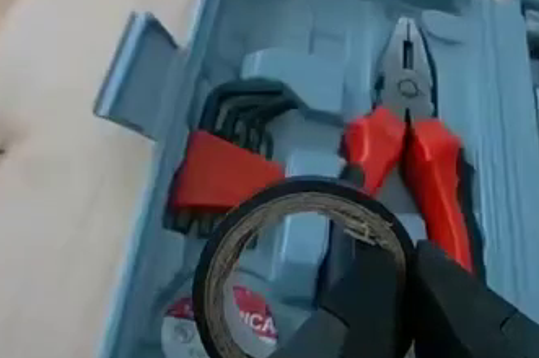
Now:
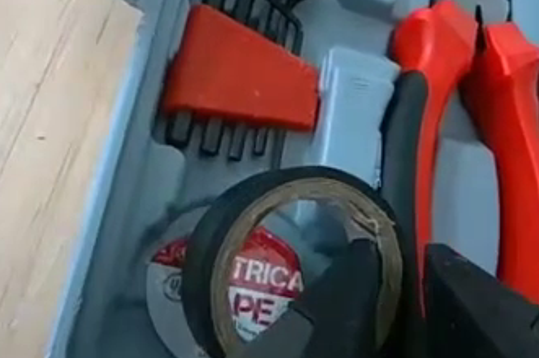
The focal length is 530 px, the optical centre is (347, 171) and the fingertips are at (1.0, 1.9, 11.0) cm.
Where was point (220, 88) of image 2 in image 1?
[212, 188]
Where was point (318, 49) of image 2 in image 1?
[284, 153]
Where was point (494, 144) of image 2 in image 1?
[425, 214]
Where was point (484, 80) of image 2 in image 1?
[414, 166]
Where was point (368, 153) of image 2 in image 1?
[320, 230]
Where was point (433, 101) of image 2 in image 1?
[369, 184]
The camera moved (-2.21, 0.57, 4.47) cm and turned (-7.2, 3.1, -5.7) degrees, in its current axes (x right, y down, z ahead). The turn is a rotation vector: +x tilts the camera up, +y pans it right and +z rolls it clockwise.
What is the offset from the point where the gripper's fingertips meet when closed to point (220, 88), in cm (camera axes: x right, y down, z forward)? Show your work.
Match in image 1: (212, 188)
Lens distortion: small
With the camera's turn undone = (212, 188) rotated by (7.2, -3.1, 5.7) degrees = (182, 106)
Shift in x = 182 - 220 = -38 px
Pixels from centre = 182 - 347 = -165 px
Depth = (focal length * move right - pixels from centre * move ahead) / shift = (530 * (-2.21) - (-165) * 4.47) / (-38) = (-1171.3 - (-737.55)) / (-38) = -433.75 / (-38) = 11.4 cm
Right of the camera = (x - centre x) * depth / focal length = (220 - 347) * 11.4 / 530 = -2.7 cm
Down from the camera = (y - centre y) * depth / focal length = (88 - 171) * 11.4 / 530 = -1.8 cm
From the fingertips = (right, down, depth) - fingertips = (-2.7, -1.8, 11.4) - (1.0, 1.9, 11.0) = (-3.7, -3.7, 0.4) cm
If I closed now, would that point be between the fingertips? no
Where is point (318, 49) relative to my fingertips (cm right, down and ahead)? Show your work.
Match in image 1: (284, 153)
Lens distortion: small
With the camera's turn undone = (284, 153) rotated by (7.2, -3.1, 5.7) degrees = (259, 78)
Shift in x = 259 - 318 = -59 px
Pixels from centre = 259 - 347 = -88 px
Depth = (focal length * move right - pixels from centre * move ahead) / shift = (530 * (-2.21) - (-88) * 4.47) / (-59) = (-1171.3 - (-393.36)) / (-59) = -777.94 / (-59) = 13.2 cm
Right of the camera = (x - centre x) * depth / focal length = (318 - 347) * 13.2 / 530 = -0.7 cm
Down from the camera = (y - centre y) * depth / focal length = (49 - 171) * 13.2 / 530 = -3.0 cm
From the fingertips = (right, down, depth) - fingertips = (-0.7, -3.0, 13.2) - (1.0, 1.9, 11.0) = (-1.7, -4.9, 2.2) cm
If I closed now, would that point be between the fingertips? no
